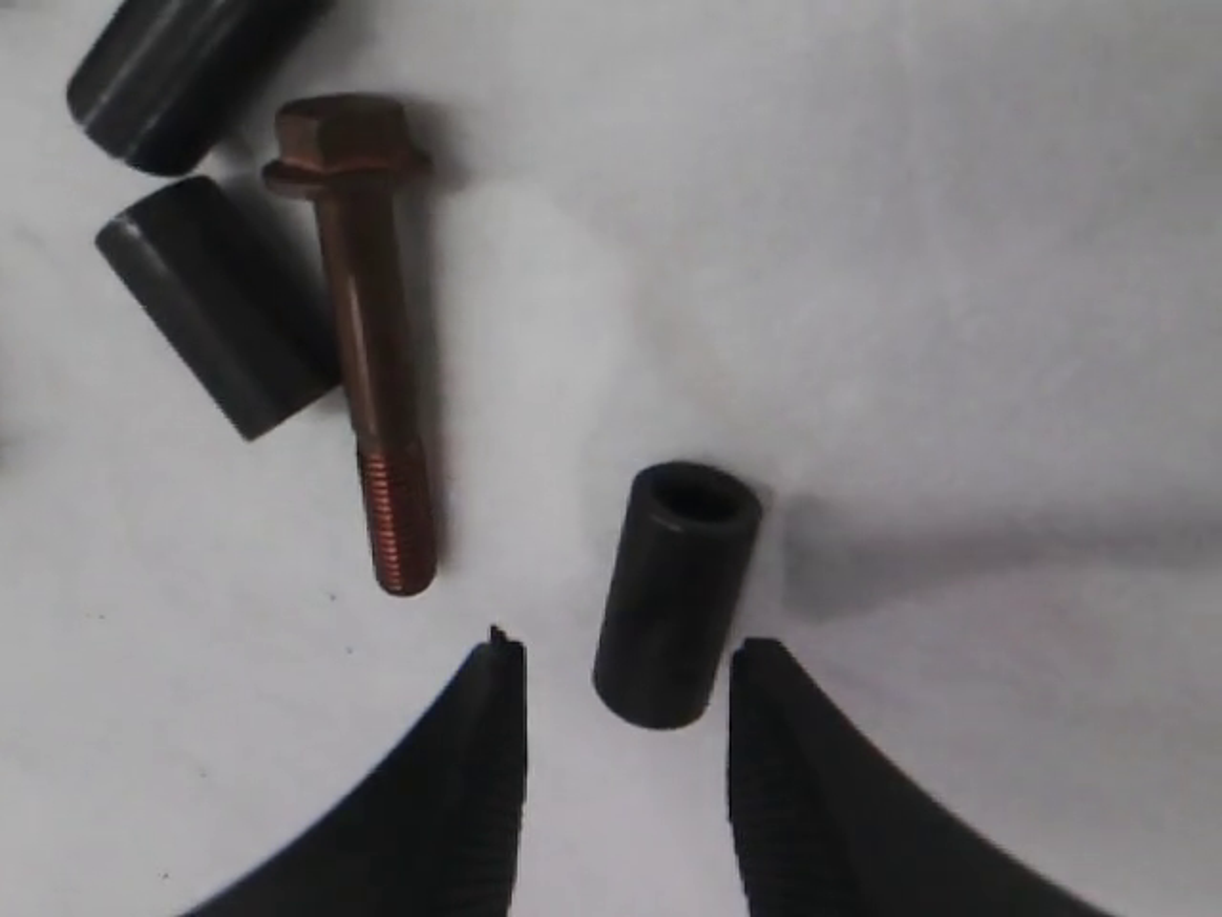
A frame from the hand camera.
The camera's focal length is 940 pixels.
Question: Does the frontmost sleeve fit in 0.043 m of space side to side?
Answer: Yes

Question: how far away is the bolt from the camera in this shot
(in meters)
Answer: About 0.133 m

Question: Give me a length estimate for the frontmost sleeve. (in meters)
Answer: About 0.039 m

